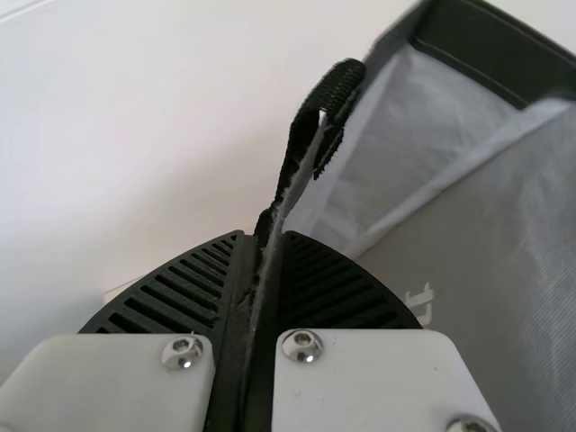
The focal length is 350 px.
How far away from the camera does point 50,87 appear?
311mm

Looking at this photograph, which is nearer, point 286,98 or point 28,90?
point 28,90

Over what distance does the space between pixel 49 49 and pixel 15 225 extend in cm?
23.5

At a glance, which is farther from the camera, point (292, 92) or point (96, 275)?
point (96, 275)

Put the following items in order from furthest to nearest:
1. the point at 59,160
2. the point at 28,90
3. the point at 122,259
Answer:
the point at 122,259
the point at 59,160
the point at 28,90

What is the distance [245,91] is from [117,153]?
0.521 ft

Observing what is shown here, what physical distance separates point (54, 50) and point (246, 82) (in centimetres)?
17.6

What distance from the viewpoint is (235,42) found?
343 millimetres

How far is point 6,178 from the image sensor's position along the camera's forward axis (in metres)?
0.364

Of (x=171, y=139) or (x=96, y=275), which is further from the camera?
(x=96, y=275)

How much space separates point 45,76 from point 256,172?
26.8cm

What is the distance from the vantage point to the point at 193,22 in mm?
313

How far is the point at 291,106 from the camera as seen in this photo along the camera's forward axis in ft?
1.420

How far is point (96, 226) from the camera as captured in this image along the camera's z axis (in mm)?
467

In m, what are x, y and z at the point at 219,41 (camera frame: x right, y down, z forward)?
(-0.066, -0.162, 0.336)

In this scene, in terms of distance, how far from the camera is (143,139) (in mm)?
389

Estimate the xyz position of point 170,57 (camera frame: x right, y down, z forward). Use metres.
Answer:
(-0.111, -0.145, 0.330)

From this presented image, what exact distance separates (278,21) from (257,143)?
156 millimetres

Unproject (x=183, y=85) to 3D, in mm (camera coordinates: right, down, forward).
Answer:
(-107, -127, 358)

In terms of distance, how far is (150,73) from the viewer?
0.335 meters

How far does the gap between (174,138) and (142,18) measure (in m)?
0.135

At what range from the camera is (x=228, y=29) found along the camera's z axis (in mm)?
330

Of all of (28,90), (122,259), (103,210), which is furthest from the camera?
(122,259)
